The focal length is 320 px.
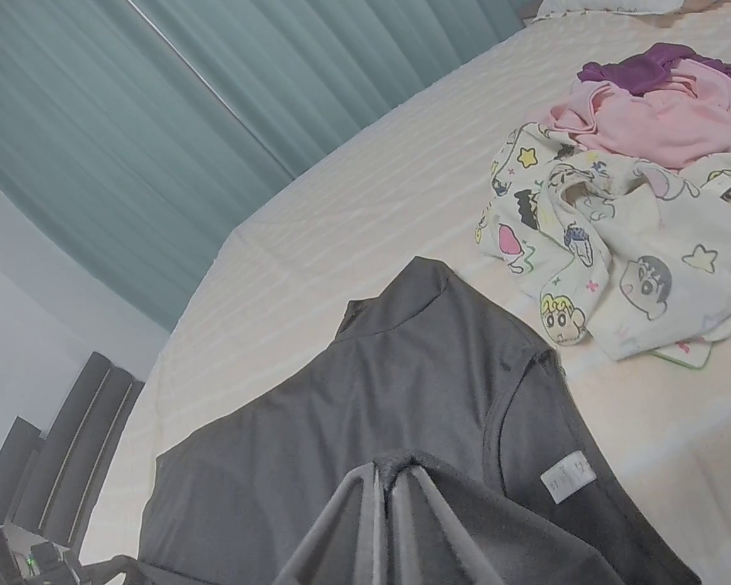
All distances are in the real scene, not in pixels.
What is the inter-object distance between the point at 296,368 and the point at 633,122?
443mm

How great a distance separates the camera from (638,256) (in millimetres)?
165

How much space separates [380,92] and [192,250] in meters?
1.462

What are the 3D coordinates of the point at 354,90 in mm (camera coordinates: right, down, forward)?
(-55, -922, 1358)

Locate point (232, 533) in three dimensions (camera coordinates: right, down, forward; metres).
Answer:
(-0.144, 0.255, 0.285)

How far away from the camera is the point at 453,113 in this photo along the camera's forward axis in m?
0.693

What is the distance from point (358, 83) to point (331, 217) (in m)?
1.000

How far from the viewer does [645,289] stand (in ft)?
0.526

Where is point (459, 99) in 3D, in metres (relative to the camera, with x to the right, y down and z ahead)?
(0.238, -0.496, 0.746)

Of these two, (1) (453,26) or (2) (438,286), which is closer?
(2) (438,286)

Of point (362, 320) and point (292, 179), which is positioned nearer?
point (362, 320)

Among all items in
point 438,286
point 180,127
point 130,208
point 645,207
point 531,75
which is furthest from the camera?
point 130,208

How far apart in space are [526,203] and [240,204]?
1724 mm

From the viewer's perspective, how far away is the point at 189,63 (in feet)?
4.005

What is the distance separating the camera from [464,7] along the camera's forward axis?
3.653 feet

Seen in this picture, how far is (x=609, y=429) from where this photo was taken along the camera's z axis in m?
0.165

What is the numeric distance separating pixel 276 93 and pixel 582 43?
1267mm

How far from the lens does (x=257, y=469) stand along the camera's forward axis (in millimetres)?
328

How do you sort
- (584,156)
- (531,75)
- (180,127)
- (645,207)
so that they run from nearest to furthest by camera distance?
(645,207) → (584,156) → (531,75) → (180,127)

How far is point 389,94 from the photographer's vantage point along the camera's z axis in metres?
1.370

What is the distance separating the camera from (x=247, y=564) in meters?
0.247

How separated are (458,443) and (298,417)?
7.66 inches

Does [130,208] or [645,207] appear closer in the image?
[645,207]
